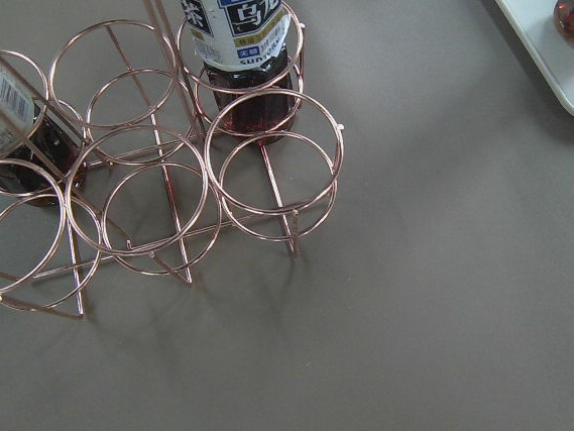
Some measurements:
Measured from the camera, the point at 78,320 is 37.6cm away.
The camera sees the point at 41,210 at a depth of 40.8cm.
By my estimate, the point at 244,181 is 41.3cm from the camera.
The z-distance from the camera to the point at 484,110 is 43.1cm.
In the comparison between the point at 302,217 and the point at 414,427, the closer to the camera is the point at 414,427.
